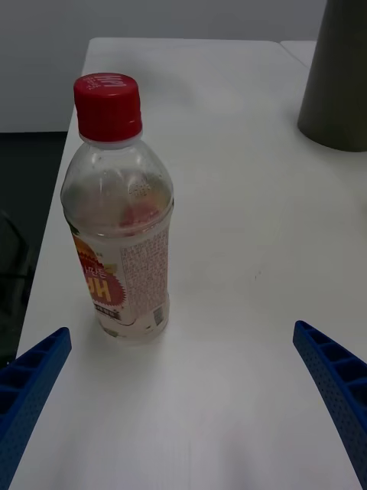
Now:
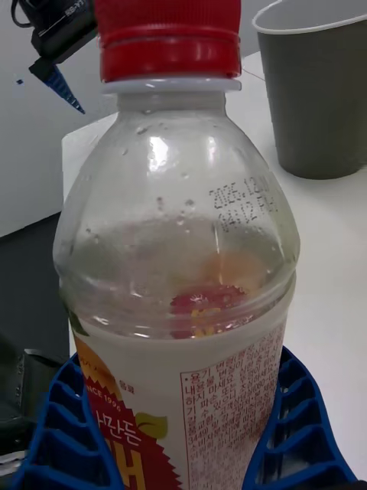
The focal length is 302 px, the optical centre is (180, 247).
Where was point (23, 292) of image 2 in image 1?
out of view
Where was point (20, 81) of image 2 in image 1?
out of view
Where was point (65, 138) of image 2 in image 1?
[94, 38]
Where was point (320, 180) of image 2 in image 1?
[329, 147]
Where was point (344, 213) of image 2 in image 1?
[342, 176]
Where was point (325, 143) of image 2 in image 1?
[349, 108]
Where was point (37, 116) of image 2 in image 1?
[62, 19]
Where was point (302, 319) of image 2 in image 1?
[284, 234]
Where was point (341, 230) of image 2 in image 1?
[336, 186]
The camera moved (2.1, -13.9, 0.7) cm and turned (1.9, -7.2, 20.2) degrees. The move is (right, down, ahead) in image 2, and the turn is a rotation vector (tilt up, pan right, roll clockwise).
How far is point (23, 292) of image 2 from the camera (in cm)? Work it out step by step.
Match in image 1: out of view, so can't triangulate
Depth ≈ 161.4 cm
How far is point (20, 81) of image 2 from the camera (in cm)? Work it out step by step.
Match in image 1: out of view, so can't triangulate
Depth ≈ 138.2 cm
